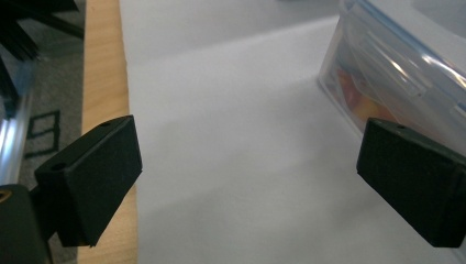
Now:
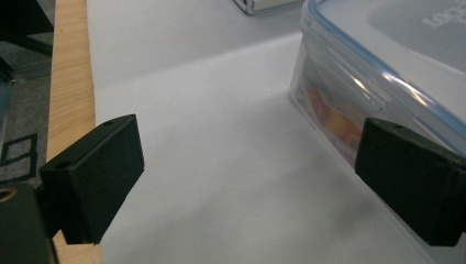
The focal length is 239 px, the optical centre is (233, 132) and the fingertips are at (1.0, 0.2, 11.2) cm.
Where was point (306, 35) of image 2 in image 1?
[344, 19]
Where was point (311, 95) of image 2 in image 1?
[342, 80]
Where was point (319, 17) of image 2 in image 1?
[361, 0]
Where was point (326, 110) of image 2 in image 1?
[357, 96]
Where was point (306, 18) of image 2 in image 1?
[346, 1]
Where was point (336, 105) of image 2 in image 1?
[370, 90]
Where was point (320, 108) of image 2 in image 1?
[351, 94]
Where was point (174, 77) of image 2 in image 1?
[203, 58]
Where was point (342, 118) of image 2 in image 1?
[374, 104]
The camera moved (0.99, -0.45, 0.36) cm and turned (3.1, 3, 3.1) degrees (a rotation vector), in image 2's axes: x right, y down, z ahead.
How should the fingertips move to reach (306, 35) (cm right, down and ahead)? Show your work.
In image 1: (344, 19)
Lens distortion: small
Corrected for the turn = (344, 19) rotated by (-3.1, -3, -3.1) degrees = (321, 31)
Shift in x = 321 − 306 = 15 px
Pixels from centre = 321 − 233 = 88 px
Depth = (focal length × move right − pixels from centre × move ahead) ÷ shift = (239 × 0.99 − 88 × 0.36) ÷ 15 = (236.61 − 31.68) ÷ 15 = 204.93 ÷ 15 = 13.7 cm
Right of the camera = (x − centre x) × depth ÷ focal length = (306 − 233) × 13.7 ÷ 239 = 4.2 cm
Down from the camera = (y − centre y) × depth ÷ focal length = (35 − 132) × 13.7 ÷ 239 = -5.6 cm
Offset = (right, down, depth) − fingertips = (4.2, -5.6, 13.7) − (1.0, 0.2, 11.2) = (3.2, -5.8, 2.5) cm
Between the fingers? no
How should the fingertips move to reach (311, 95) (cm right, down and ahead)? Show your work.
In image 1: (342, 80)
Lens distortion: small
Corrected for the turn = (342, 80) rotated by (-3.1, -3, -3.1) degrees = (324, 89)
Shift in x = 324 − 311 = 13 px
Pixels from centre = 324 − 233 = 91 px
Depth = (focal length × move right − pixels from centre × move ahead) ÷ shift = (239 × 0.99 − 91 × 0.36) ÷ 13 = (236.61 − 32.76) ÷ 13 = 203.85 ÷ 13 = 15.7 cm
Right of the camera = (x − centre x) × depth ÷ focal length = (311 − 233) × 15.7 ÷ 239 = 5.1 cm
Down from the camera = (y − centre y) × depth ÷ focal length = (95 − 132) × 15.7 ÷ 239 = -2.4 cm
Offset = (right, down, depth) − fingertips = (5.1, -2.4, 15.7) − (1.0, 0.2, 11.2) = (4.1, -2.6, 4.5) cm
Between the fingers? no
